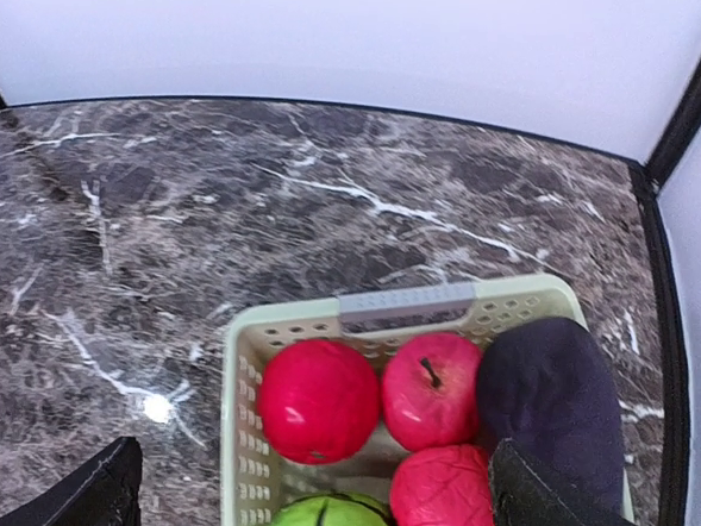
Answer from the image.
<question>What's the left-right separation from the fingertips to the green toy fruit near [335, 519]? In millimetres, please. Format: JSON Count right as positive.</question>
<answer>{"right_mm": 9}</answer>
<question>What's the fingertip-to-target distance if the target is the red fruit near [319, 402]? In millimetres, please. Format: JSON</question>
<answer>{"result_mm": 116}</answer>
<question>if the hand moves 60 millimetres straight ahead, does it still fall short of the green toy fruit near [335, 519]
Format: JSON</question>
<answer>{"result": false}</answer>
